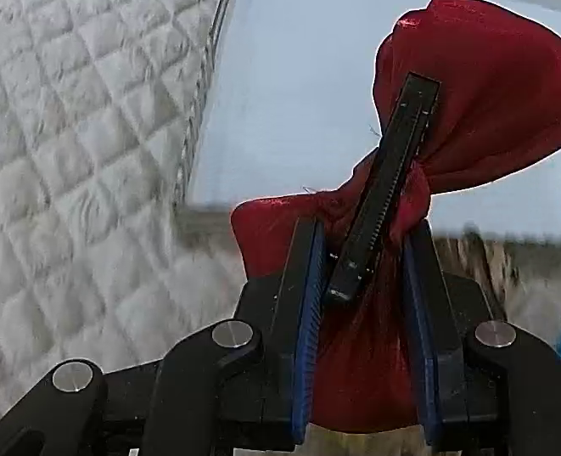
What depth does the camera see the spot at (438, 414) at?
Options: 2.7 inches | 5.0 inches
2.7 inches
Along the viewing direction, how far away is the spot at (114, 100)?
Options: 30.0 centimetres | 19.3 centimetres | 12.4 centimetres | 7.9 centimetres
30.0 centimetres
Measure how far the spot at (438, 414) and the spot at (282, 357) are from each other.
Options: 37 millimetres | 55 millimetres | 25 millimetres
25 millimetres
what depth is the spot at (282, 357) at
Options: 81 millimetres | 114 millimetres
81 millimetres
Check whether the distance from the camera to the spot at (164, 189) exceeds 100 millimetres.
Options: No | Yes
Yes
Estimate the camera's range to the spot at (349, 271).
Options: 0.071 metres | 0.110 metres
0.110 metres
